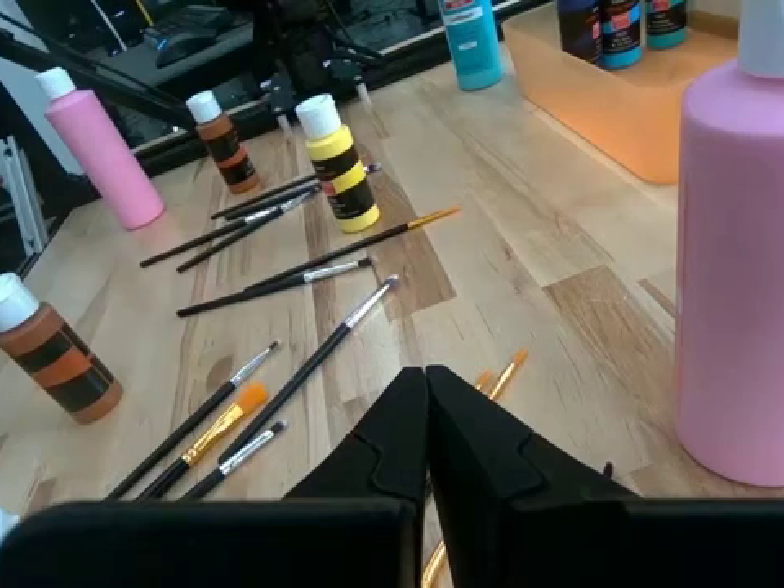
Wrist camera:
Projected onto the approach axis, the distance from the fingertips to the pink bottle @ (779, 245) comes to 1.1in.
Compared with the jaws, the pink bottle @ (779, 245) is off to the right.
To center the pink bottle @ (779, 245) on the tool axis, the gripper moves 3.4in to the right and 0.8in up.
